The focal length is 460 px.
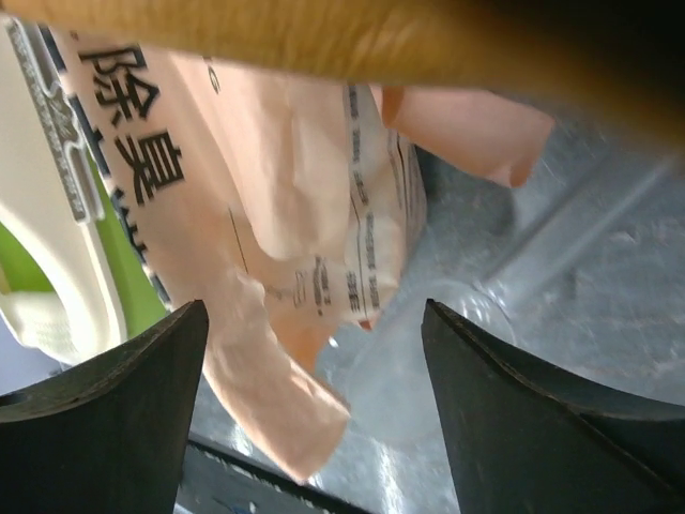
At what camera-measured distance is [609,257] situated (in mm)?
215

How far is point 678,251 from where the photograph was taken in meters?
0.20

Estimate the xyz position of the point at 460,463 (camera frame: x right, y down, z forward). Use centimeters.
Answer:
(2.9, 5.0, 11.4)

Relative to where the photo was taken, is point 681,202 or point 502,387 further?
point 681,202

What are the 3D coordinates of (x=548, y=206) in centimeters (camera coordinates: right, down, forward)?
(9.8, -2.4, 22.4)

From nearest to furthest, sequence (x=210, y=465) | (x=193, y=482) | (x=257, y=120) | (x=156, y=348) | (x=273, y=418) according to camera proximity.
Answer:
(x=156, y=348) < (x=257, y=120) < (x=273, y=418) < (x=210, y=465) < (x=193, y=482)

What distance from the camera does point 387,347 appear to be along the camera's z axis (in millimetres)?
310

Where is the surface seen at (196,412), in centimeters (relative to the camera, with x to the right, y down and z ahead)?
(-16.4, 17.5, 50.7)

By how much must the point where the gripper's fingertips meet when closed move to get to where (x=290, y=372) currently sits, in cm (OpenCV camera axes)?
(-1.1, 2.8, 3.6)

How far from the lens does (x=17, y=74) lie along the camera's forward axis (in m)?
0.33

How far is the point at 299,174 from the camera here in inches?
6.70

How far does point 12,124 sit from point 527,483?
0.39 meters

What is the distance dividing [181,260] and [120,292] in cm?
24.2

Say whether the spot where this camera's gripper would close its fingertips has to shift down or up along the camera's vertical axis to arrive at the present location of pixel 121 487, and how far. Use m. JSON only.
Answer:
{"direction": "down", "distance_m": 0.025}

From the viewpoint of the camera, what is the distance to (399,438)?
329mm

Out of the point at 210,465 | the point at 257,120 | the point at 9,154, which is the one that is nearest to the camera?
the point at 257,120

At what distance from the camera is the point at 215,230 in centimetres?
17.1

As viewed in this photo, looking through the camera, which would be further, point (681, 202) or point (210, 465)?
point (210, 465)

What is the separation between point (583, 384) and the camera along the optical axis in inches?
3.29

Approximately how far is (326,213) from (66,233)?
0.26 meters

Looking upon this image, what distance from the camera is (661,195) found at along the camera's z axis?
19.6cm

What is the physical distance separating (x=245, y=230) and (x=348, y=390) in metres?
0.20

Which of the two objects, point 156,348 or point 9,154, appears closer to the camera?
point 156,348

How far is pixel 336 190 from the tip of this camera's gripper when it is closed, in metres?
0.05

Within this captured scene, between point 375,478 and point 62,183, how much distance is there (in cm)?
32.8

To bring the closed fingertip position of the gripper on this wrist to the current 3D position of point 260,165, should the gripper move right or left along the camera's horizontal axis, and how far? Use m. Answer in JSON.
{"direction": "left", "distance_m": 0.019}
